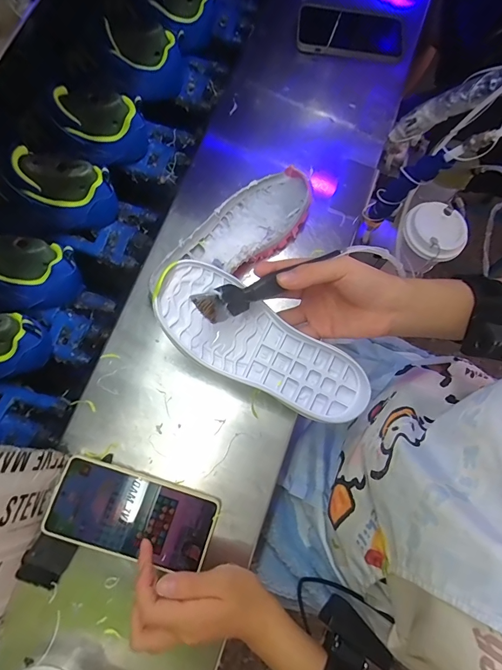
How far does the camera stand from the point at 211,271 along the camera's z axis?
1.159 ft

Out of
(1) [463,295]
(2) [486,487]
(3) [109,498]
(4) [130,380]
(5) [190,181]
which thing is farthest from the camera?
(5) [190,181]

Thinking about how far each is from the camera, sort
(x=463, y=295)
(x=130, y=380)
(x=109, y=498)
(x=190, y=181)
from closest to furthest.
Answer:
(x=463, y=295)
(x=109, y=498)
(x=130, y=380)
(x=190, y=181)

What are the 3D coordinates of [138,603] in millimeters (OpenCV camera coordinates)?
(-96, 229, 323)

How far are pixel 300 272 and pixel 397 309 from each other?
0.094 m

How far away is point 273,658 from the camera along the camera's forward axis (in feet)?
1.115

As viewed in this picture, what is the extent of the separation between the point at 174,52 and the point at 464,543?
646mm

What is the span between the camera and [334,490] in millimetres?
435

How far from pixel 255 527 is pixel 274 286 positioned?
27.3cm

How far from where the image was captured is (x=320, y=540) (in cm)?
47.5

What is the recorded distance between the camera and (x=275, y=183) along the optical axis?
50.3 cm

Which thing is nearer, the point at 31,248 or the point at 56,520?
the point at 56,520

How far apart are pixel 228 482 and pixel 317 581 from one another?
0.588 ft

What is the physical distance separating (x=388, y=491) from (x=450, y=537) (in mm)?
85

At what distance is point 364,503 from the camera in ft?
1.256

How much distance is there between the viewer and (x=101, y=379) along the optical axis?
44.2cm

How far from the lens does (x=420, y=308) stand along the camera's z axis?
0.343 metres

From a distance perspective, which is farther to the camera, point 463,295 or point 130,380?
point 130,380

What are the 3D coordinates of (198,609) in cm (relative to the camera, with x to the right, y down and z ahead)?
(-4.5, 23.5, 32.5)

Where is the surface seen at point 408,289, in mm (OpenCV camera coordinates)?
(143, -41, 344)

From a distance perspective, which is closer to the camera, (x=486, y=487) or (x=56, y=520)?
(x=486, y=487)

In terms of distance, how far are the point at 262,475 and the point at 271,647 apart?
15.0cm

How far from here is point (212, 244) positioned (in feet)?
1.557
